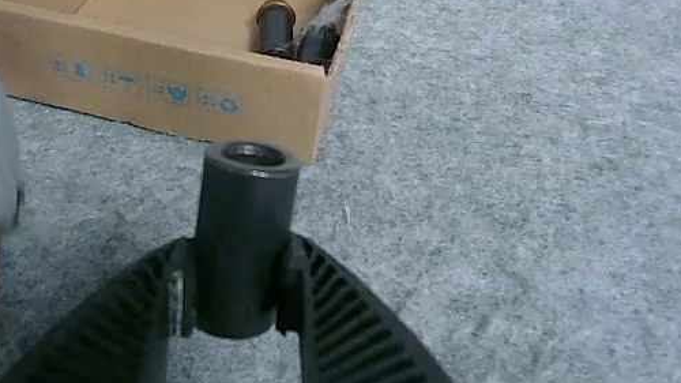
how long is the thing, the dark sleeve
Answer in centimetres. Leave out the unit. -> 3.8
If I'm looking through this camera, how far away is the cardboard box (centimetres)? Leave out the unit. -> 25.5
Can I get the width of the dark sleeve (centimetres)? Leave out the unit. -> 1.7
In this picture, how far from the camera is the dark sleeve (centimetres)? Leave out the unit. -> 10.8
